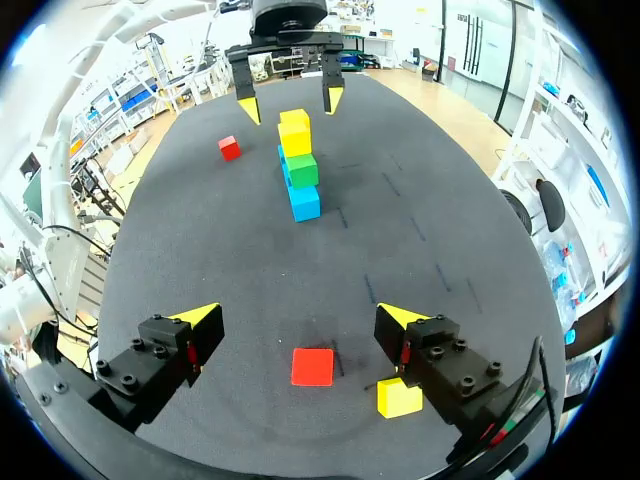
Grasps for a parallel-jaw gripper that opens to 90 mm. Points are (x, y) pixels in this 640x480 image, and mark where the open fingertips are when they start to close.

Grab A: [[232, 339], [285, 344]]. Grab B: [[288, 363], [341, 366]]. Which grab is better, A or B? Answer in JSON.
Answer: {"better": "B", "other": "misses"}

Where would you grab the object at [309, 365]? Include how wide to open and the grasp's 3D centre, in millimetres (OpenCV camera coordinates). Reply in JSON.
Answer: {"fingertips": [[284, 365], [344, 365]], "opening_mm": 50, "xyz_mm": [6, 112, 153]}

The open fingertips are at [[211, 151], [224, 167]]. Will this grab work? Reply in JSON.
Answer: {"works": false, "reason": "slips"}

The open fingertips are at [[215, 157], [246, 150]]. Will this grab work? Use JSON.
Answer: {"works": true}

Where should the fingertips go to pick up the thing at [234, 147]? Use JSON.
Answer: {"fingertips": [[217, 157], [244, 146]]}

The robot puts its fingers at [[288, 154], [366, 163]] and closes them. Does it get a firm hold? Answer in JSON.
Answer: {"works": false, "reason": "finger_hits_object"}

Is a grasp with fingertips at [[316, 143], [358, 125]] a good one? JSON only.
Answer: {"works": false, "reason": "finger_hits_object"}

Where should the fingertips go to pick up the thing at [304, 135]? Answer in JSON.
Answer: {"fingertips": [[274, 154], [321, 144]]}

